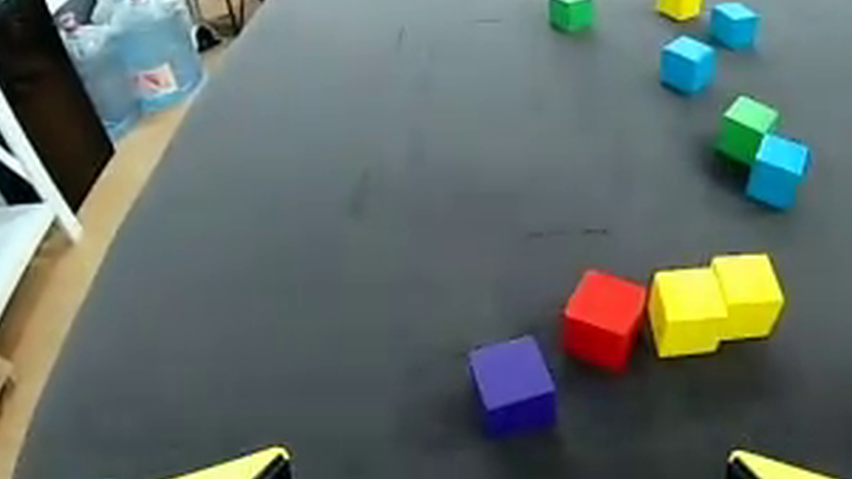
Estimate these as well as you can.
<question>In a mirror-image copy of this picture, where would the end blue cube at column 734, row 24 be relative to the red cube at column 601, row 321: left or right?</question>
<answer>left</answer>
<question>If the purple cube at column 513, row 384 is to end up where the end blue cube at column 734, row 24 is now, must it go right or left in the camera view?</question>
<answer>right</answer>
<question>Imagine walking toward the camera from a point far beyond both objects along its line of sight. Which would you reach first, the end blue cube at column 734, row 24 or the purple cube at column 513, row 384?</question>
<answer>the end blue cube</answer>
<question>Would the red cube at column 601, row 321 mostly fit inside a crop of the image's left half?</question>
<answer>no</answer>
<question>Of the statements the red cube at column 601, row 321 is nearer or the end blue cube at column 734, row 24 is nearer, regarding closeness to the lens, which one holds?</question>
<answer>the red cube is nearer</answer>
